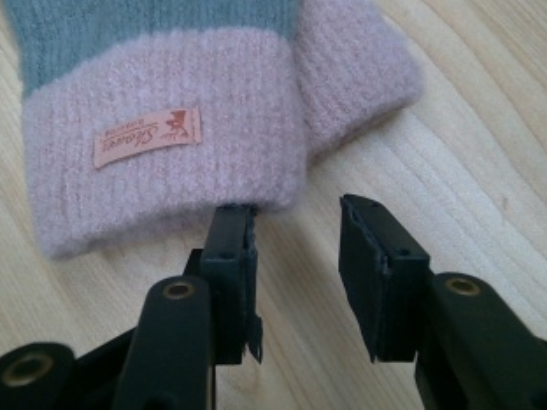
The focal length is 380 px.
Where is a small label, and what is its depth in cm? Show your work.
Location: (165, 128)
Edges: (95, 147), (199, 121)
Size in the image = √((199 - 95)² + (147 - 121)²) = 107 px
Actual size ≈ 3.1 cm
Distance = focal length × actual size / size in the image = 380 × 3.1 / 107 = 11.0 cm
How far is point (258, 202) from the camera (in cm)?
9.4
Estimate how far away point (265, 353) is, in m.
0.121
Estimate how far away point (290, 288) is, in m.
0.124
